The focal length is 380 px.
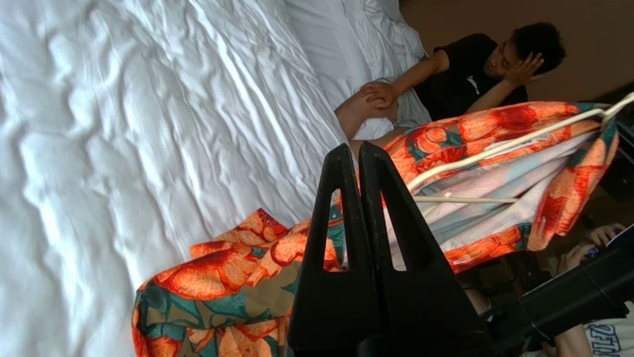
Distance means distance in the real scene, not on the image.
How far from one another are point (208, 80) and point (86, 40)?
0.676 feet

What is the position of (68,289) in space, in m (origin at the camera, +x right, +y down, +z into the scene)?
(-0.221, 0.099, 0.337)

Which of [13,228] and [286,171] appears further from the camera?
[286,171]

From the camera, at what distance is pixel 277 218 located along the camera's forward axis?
0.632 meters

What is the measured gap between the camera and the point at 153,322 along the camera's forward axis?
37.4 centimetres

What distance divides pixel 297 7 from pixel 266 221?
1.500 metres

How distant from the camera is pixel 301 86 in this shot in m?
0.956

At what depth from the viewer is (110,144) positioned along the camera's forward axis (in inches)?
17.44

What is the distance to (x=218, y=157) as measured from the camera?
0.582 meters

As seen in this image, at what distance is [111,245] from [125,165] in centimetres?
10.4

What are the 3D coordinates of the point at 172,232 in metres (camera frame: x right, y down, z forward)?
(-0.173, 0.065, 0.454)

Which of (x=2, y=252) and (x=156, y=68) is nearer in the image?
(x=2, y=252)

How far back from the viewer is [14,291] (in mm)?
303

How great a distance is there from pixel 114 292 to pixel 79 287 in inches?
1.29

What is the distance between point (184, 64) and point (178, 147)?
0.173m

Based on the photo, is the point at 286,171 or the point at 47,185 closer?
the point at 47,185

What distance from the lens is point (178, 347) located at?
39.2 centimetres

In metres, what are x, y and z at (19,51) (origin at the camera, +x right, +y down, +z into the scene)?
(-0.313, -0.133, 0.395)

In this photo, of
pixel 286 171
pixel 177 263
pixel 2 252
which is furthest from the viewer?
pixel 286 171

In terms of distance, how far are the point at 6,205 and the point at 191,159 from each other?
235mm

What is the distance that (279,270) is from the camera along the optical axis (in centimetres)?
39.2

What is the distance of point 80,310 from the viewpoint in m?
0.338

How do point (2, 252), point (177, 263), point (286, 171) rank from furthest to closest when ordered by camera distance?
point (286, 171) > point (177, 263) > point (2, 252)
